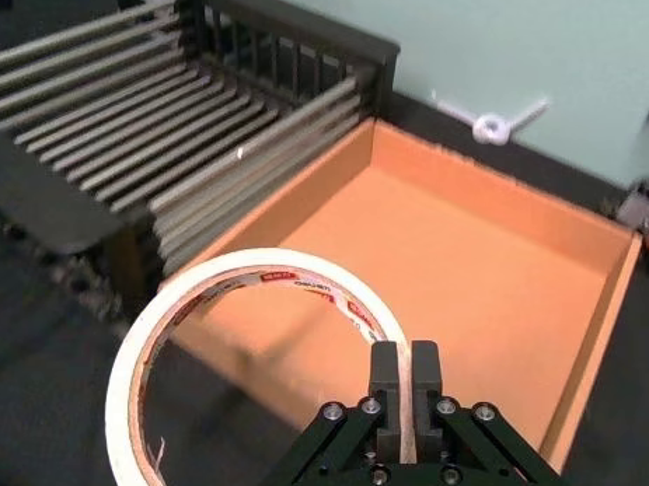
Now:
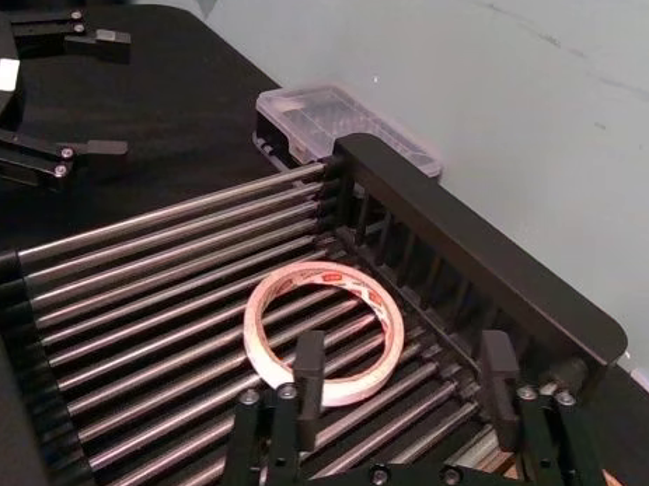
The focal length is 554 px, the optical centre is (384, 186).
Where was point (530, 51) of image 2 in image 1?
out of view
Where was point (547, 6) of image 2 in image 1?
out of view
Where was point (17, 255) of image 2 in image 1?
out of view
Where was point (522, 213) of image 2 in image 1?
[342, 15]
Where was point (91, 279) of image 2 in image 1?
[9, 99]
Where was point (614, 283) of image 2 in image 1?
[411, 43]
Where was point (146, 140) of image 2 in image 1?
[21, 33]
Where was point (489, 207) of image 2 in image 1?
hidden
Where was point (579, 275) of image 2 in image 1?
hidden
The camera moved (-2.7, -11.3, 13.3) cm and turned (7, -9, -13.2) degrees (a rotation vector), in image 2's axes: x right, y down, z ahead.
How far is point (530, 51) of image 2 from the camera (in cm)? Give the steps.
In image 1: out of view, so can't triangulate
Estimated depth ≈ 36.4 cm
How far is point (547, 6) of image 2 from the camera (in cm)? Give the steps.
In image 1: out of view, so can't triangulate
Estimated depth ≈ 34.7 cm
